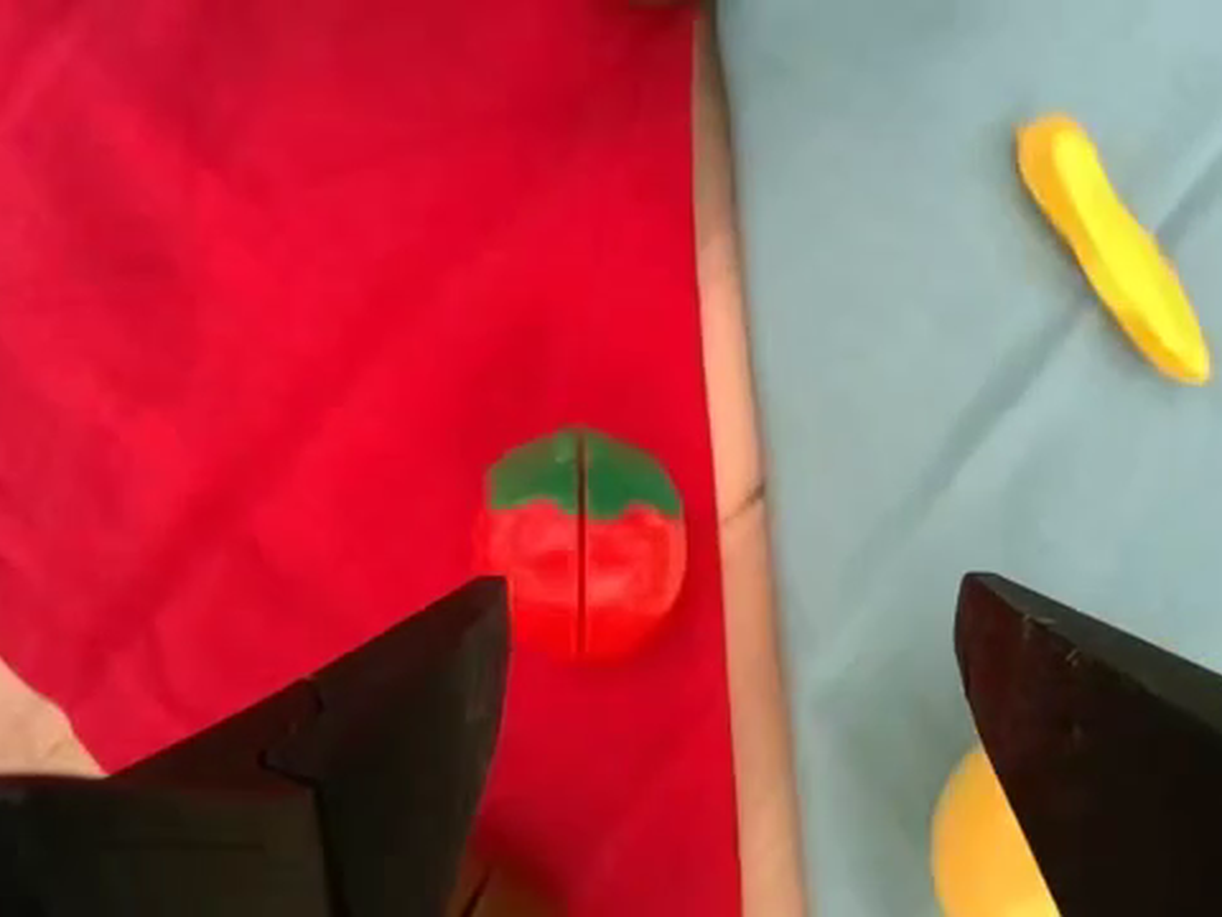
**teleop here, will the strawberry at (x=581, y=541) fit between the pads at 17 mm open? (yes/no)**
no

